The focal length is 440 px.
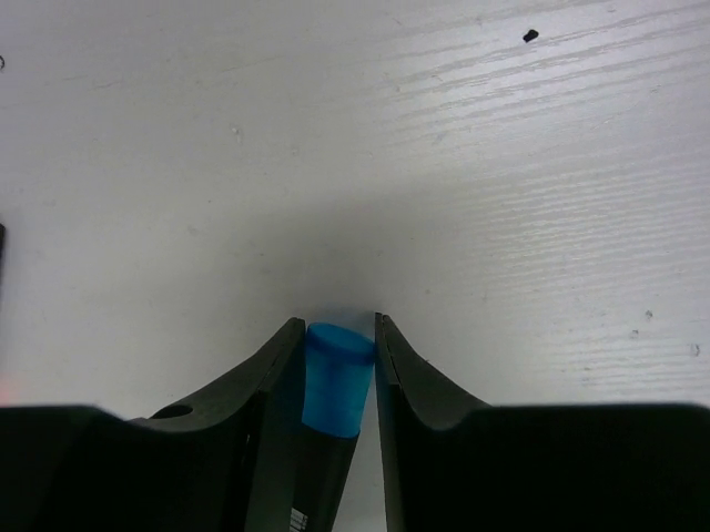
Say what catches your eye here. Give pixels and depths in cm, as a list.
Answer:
- black highlighter [337,382]: 14.3 cm

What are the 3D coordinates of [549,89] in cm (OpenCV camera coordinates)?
(5.6, -5.3, 12.8)

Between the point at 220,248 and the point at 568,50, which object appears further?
the point at 220,248

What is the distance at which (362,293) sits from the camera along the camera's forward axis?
0.496 feet

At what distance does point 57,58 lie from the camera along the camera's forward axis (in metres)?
0.149

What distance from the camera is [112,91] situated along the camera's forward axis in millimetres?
148

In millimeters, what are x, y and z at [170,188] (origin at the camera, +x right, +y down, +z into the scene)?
(-66, -28, 153)

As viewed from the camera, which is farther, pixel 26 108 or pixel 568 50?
pixel 26 108

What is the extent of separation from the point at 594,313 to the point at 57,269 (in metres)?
0.195

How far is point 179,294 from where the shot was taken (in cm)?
16.2

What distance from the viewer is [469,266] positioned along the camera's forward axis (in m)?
0.143

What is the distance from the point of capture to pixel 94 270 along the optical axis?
0.166 m

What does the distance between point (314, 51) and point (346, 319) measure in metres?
0.088

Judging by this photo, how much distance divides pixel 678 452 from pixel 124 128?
0.170 meters

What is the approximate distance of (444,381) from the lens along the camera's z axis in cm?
8.9

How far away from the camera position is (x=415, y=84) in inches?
5.23

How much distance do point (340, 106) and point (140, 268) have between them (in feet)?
0.309
